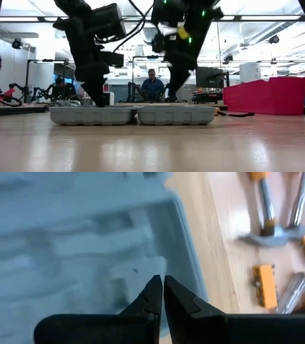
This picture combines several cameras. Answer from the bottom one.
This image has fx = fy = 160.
Side to side, the width of the orange bit holder located at 264,286 is about 2.2cm.
The orange bit holder located at 264,286 lies at roughly 17.7cm from the camera.
The real-world length of the orange bit holder located at 264,286 comes to approximately 5.0cm.
A straight line from the hammer located at 266,224 to the orange bit holder located at 264,286 would be 7.1cm long.
